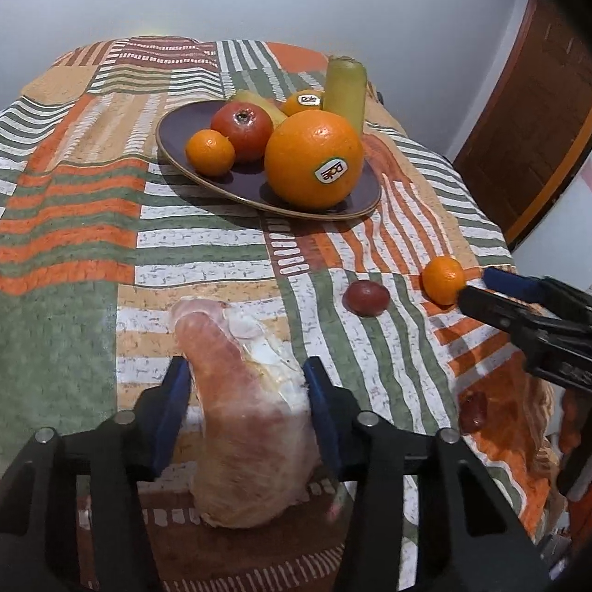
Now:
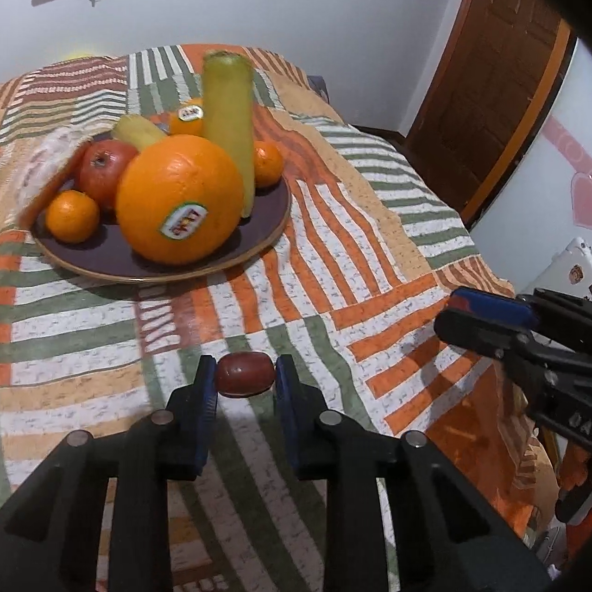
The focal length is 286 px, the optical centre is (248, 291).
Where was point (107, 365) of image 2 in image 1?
[242, 276]
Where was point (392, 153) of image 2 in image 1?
[450, 169]
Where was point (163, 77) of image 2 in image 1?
[252, 67]
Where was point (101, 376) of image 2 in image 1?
[236, 285]
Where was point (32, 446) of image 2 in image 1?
[152, 344]
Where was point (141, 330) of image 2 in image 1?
[273, 254]
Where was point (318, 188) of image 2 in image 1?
[395, 183]
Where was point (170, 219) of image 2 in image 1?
[324, 166]
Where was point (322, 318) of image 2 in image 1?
[403, 278]
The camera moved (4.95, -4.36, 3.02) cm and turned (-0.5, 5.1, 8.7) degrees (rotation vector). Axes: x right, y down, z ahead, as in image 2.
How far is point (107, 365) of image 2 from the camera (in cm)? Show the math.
Match in image 1: (242, 276)
Lens distortion: too large to triangulate
Depth ≈ 12.2 cm
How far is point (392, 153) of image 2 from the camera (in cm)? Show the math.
Match in image 1: (450, 169)
Lens distortion: too large to triangulate
Depth ≈ 30.7 cm
